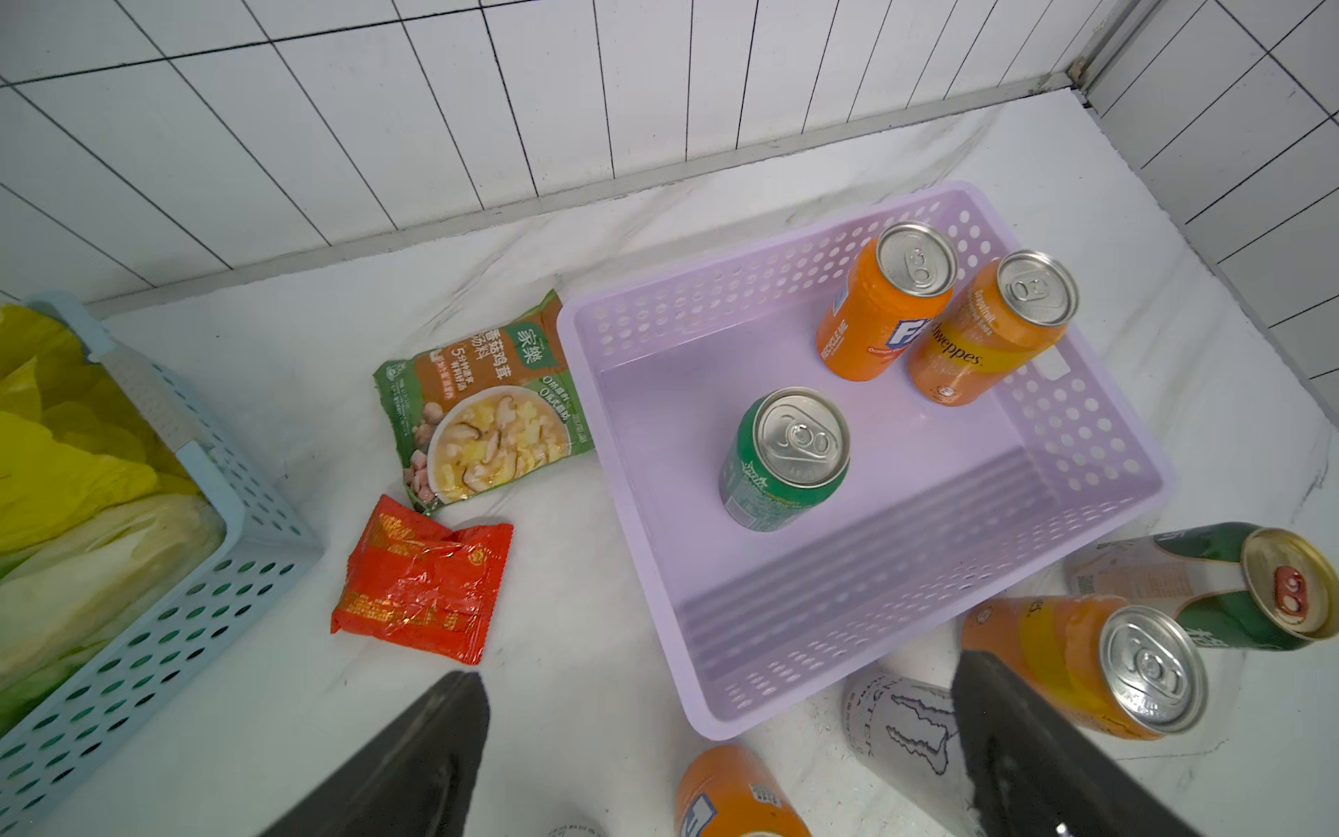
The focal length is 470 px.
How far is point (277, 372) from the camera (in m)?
0.36
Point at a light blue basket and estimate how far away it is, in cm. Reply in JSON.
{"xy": [188, 620], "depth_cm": 25.9}
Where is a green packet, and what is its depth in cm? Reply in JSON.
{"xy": [481, 402], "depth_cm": 34.5}
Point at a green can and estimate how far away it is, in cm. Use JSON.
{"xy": [783, 472], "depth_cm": 24.6}
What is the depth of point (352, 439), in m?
0.34
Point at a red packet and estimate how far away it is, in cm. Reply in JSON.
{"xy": [425, 573], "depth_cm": 30.1}
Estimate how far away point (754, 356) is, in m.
0.39
